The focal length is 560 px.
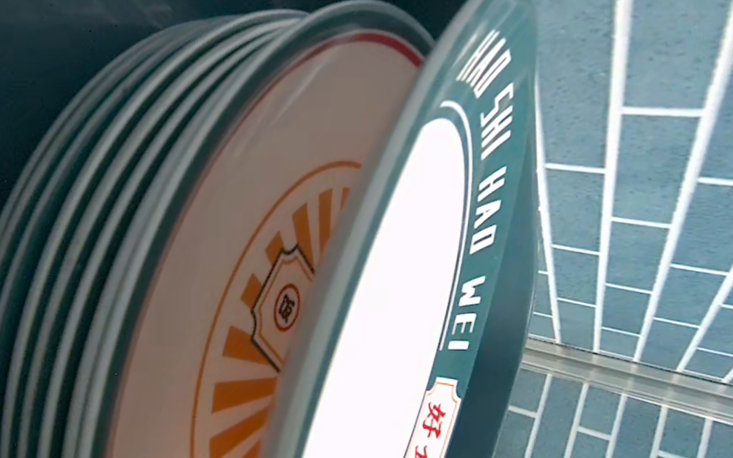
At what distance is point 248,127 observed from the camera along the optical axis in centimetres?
9.4

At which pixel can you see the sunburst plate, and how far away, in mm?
(235, 365), 110 mm

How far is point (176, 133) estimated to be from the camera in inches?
3.55

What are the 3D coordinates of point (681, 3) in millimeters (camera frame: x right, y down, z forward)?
(126, -86, 291)

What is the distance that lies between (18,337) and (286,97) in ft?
0.201

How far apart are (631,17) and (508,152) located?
0.151 m

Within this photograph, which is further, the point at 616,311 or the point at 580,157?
the point at 616,311

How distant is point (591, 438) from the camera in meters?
0.770

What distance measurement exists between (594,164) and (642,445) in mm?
481

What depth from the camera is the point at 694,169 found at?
1.293 feet

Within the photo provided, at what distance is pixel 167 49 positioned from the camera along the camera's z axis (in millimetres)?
112

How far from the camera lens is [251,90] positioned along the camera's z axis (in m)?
0.094

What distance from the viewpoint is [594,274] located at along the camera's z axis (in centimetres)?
57.2

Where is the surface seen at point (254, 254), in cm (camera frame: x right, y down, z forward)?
(-2.2, 0.5, 10.7)

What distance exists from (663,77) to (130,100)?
0.983ft

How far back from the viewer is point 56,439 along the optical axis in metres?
0.076

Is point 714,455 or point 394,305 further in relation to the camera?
point 714,455

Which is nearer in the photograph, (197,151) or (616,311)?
(197,151)
